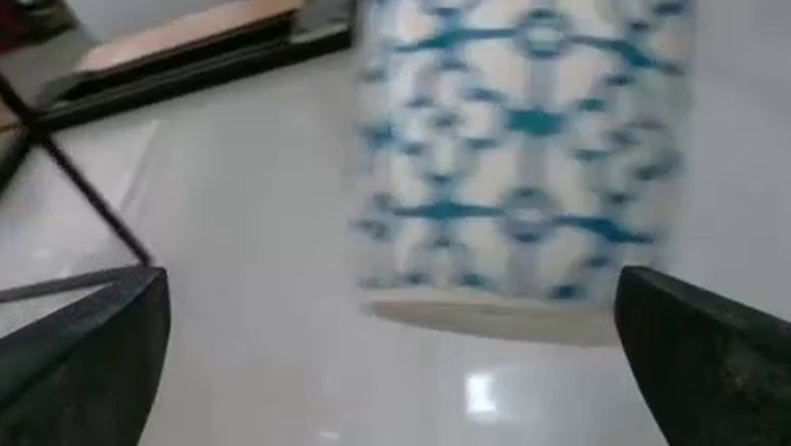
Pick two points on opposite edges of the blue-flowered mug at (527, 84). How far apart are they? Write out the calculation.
True size ≈ 7.2 cm
Opposite edges: (362, 76), (686, 92)
Apparent size = √((686 − 362)² + (92 − 76)²) = 324 px
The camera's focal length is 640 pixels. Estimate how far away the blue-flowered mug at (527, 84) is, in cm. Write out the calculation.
Distance = focal length × true size ÷ apparent size = 640 × 7.2 ÷ 324 = 14.2 cm
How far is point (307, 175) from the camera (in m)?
0.439
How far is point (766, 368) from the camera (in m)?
0.076
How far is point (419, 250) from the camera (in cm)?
13.6
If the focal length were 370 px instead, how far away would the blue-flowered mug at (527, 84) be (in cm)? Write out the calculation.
Distance = focal length × true size ÷ apparent size = 370 × 7.2 ÷ 324 = 8.2 cm
